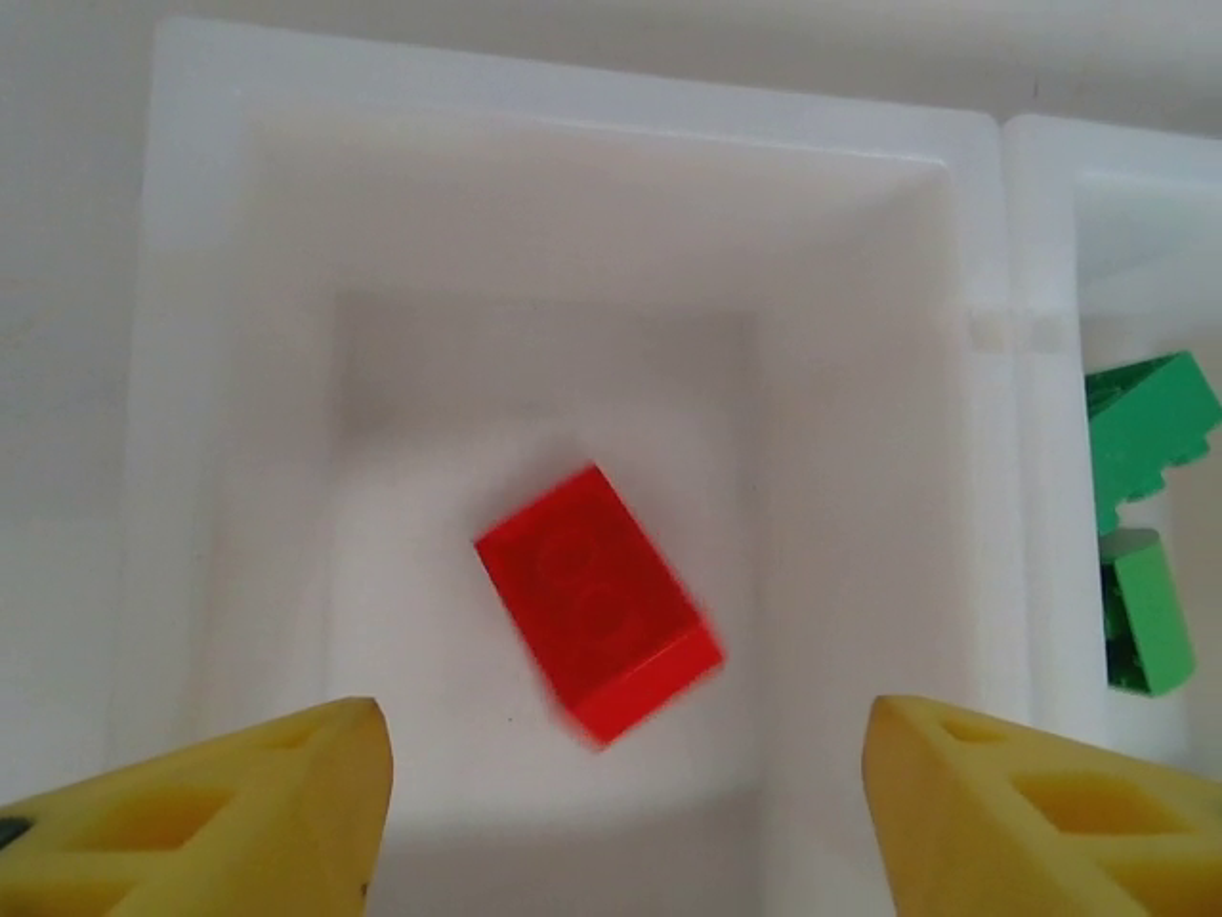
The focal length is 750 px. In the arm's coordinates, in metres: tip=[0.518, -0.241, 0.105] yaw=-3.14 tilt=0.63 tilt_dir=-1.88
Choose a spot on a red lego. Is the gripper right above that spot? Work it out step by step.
Red lego: at (596, 602)
Where the gripper would land: (568, 684)
Offset right in the picture ~ 0.006 m
Offset up in the picture ~ 0.015 m
Picture right, in the arm's axes = (cos(yaw), sin(yaw)) = (cos(-3.14), sin(-3.14)) = (-1.000, -0.002)
Picture up, in the arm's axes = (-sin(yaw), cos(yaw)) = (0.002, -1.000)
Move = offset right * picture right + offset up * picture up = 0.006 * (-1.000, -0.002) + 0.015 * (0.002, -1.000) = (-0.006, -0.015) m
Goal = tip + move = (0.518, -0.241) + (-0.006, -0.015) = (0.512, -0.256) m
Distance to move = sqrt((-0.006)**2 + (-0.015)**2) = 0.016 m
Lined up (within 0.02 m)? 0.016 < 0.02, so yes
